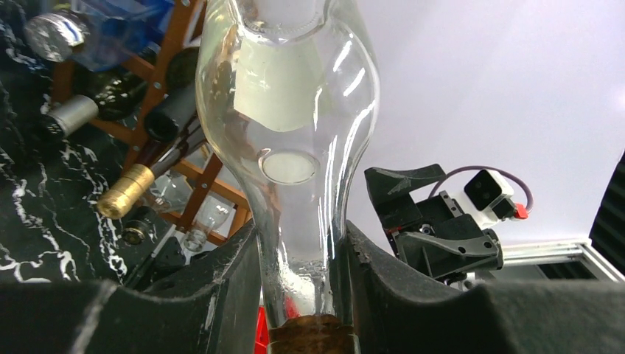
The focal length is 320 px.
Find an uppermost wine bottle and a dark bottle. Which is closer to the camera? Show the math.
Uppermost wine bottle: pixel (96, 32), depth: about 28.2 cm
Dark bottle: pixel (116, 202), depth: about 31.4 cm
Compare the depths: 28.2 < 31.4
Answer: uppermost wine bottle
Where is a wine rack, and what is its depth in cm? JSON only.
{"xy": [185, 22], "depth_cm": 33.3}
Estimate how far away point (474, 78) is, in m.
0.64
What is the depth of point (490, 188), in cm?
38.5
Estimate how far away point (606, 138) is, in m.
0.70
